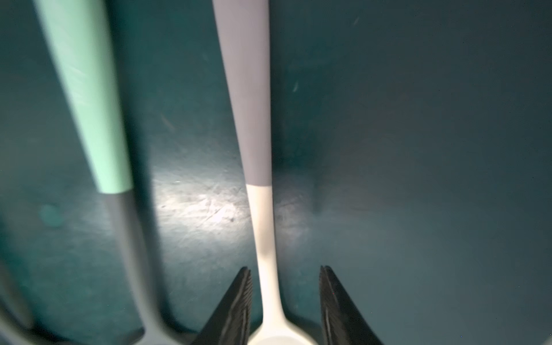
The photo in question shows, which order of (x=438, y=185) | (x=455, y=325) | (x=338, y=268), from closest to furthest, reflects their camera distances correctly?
(x=438, y=185) → (x=338, y=268) → (x=455, y=325)

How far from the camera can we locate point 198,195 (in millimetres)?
116

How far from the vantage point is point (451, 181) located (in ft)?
0.374

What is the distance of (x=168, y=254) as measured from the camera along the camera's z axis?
13.2cm

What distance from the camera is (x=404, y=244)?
0.130 m

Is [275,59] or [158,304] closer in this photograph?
[275,59]

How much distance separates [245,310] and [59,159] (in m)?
0.127

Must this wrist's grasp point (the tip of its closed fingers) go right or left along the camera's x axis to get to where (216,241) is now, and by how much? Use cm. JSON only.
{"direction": "left", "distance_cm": 4.4}

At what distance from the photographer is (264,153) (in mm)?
97

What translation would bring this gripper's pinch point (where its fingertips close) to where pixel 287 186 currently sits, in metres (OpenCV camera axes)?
(0.003, -0.041, 0.019)

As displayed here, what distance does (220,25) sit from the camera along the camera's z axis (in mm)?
78

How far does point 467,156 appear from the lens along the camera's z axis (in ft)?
0.356

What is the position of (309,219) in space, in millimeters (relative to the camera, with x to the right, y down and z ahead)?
(17, 30, 122)

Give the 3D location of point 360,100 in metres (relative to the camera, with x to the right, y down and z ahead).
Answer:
(0.039, -0.032, 0.098)

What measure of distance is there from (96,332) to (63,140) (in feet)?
0.508

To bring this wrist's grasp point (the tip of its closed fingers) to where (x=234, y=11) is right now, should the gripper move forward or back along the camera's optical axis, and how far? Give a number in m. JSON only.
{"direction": "back", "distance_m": 0.020}

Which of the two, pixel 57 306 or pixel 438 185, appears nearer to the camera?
pixel 438 185

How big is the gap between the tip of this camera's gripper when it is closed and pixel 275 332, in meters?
0.077

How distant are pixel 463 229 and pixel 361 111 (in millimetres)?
105

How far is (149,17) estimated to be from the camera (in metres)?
0.085

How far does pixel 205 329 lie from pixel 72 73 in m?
0.107

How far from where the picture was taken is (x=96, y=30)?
78 mm

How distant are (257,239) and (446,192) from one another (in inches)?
4.59

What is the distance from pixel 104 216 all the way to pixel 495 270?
0.269 meters

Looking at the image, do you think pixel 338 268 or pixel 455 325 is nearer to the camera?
pixel 338 268

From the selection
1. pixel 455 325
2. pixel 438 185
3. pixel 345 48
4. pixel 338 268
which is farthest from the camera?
pixel 455 325

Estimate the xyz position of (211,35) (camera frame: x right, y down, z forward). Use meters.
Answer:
(-0.032, -0.056, 0.087)
